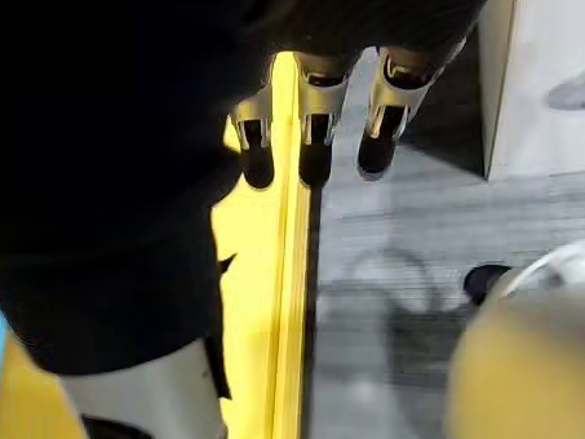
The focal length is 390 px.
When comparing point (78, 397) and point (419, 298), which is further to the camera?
point (419, 298)

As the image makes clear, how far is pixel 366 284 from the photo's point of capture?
0.58 metres

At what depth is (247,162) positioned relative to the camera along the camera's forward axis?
0.15 meters

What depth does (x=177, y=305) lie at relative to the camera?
0.212 ft

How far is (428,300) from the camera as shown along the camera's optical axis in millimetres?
541

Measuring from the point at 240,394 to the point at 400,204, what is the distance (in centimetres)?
35.9

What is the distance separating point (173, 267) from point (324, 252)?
1.863 ft

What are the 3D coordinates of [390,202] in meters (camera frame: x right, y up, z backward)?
(0.150, 0.025, -0.600)

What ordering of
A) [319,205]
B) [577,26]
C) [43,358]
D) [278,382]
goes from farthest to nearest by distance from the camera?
[319,205]
[278,382]
[577,26]
[43,358]

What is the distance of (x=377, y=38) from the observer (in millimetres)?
74

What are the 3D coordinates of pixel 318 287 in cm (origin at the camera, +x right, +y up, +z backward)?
(4.0, -11.0, -61.4)

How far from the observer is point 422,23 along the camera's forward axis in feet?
0.24

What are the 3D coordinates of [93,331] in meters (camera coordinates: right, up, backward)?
(-0.031, -0.018, -0.060)

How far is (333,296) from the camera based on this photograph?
59.9 cm

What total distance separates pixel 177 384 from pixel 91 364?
15mm

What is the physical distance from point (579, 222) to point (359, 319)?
1.020 ft

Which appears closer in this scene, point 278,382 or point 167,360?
point 167,360

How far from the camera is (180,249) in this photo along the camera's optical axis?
6.3 cm

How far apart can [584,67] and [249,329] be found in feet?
1.24

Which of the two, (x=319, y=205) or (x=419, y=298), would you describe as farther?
(x=319, y=205)

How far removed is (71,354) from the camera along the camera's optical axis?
0.200ft

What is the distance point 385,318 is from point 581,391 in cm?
41.7

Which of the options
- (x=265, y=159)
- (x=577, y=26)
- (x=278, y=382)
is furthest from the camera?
(x=278, y=382)
